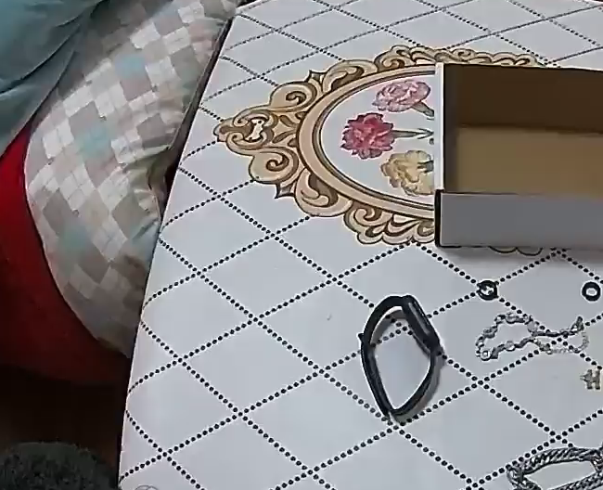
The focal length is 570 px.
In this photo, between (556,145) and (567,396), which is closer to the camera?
(567,396)

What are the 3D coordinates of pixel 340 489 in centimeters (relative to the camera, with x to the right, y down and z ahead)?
(2.1, 15.3, 33.5)

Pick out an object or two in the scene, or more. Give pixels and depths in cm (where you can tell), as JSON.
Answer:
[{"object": "table", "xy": [275, 437], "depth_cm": 36.0}, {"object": "thick silver chain bracelet", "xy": [561, 474]}, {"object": "black wristband", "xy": [401, 354], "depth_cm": 36.9}, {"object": "thin silver chain", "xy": [529, 337]}]

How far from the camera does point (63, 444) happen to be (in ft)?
1.206

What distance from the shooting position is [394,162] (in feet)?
1.465

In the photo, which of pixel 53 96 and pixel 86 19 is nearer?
pixel 53 96

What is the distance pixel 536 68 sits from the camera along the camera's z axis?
0.382 meters

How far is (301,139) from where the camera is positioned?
0.476 metres

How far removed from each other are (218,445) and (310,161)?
9.11 inches

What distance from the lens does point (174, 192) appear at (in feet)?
1.565

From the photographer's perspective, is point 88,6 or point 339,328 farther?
point 88,6

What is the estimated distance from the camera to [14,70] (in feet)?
1.487

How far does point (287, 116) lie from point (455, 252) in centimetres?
19.7

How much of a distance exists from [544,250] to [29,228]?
43.8 cm

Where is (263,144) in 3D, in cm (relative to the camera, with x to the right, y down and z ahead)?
(-3.5, -8.6, 48.2)

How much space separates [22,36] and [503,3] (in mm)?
462

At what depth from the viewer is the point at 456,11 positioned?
0.527 meters

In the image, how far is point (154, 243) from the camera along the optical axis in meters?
0.496
